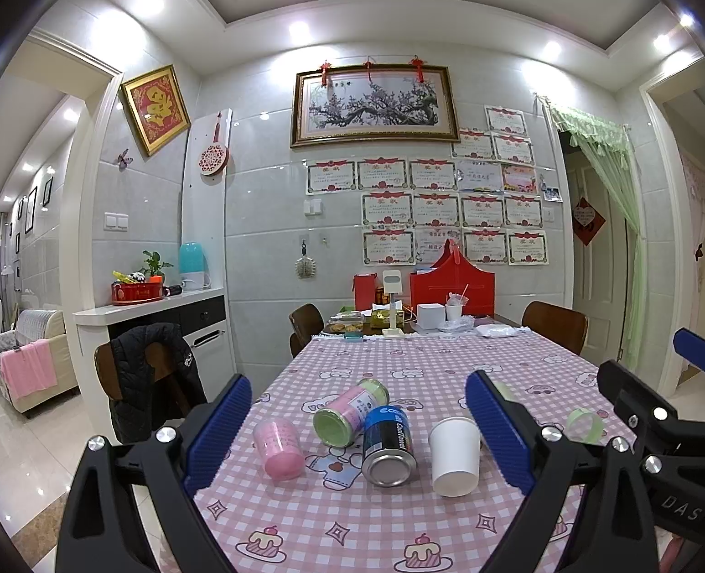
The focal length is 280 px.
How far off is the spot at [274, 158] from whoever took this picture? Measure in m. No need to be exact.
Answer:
1.47 metres.
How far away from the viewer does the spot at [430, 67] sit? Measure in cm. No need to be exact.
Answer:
That's 130 centimetres.
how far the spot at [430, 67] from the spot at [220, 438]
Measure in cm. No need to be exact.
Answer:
My estimate is 193 centimetres.
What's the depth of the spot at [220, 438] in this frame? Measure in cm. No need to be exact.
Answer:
The spot at [220, 438] sits about 8 centimetres away.
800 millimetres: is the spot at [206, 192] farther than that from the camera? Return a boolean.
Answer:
true
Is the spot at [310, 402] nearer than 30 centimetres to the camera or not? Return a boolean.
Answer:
false
